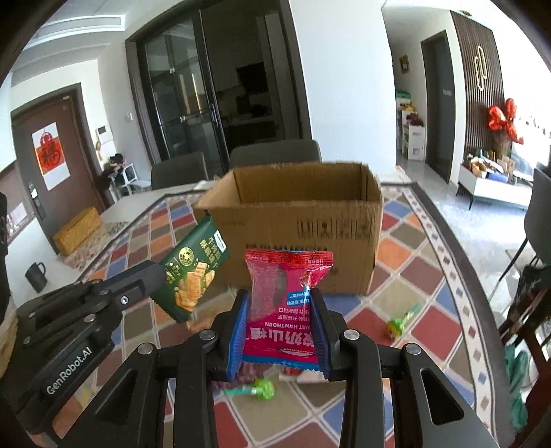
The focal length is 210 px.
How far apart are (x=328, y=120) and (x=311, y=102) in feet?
0.532

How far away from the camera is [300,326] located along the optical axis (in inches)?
3.80

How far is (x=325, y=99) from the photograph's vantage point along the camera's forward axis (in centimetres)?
112.1

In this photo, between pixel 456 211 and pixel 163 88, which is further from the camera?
pixel 456 211

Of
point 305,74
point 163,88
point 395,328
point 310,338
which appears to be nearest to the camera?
point 310,338

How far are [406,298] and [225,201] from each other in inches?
12.53

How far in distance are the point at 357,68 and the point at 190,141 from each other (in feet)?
4.792

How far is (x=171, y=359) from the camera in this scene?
6.1 centimetres

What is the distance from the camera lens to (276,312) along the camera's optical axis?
0.101 m

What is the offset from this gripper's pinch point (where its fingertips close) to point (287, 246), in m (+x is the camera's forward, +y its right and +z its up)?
(0.121, 0.009, 0.026)

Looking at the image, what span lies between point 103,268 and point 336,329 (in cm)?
62.4

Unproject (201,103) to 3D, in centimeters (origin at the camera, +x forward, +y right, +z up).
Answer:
(140.3, -63.1, 108.9)

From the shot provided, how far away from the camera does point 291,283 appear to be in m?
0.108

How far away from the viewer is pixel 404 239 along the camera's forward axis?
359 mm

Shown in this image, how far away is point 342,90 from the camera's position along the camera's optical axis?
1060 millimetres

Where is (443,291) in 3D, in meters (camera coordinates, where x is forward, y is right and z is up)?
(0.247, 0.254, -0.083)

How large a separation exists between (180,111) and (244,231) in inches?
71.91

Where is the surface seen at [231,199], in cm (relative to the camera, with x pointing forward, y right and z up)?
(35.7, -8.1, 6.5)

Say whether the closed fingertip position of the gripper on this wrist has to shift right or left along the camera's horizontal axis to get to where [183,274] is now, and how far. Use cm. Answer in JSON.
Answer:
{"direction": "left", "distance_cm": 7.1}

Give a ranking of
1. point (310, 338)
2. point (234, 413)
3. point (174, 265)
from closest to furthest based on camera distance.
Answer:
point (310, 338) → point (174, 265) → point (234, 413)

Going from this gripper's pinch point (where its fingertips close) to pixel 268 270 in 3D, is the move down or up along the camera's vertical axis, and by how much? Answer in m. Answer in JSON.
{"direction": "up", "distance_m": 0.018}

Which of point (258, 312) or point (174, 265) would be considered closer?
point (258, 312)

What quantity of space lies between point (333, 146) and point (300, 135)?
0.258m

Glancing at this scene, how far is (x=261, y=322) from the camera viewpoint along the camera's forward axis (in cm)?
10.1

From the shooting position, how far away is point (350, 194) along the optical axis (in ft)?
1.098

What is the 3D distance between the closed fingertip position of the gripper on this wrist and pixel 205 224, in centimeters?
8.4

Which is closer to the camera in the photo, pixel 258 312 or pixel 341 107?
pixel 258 312
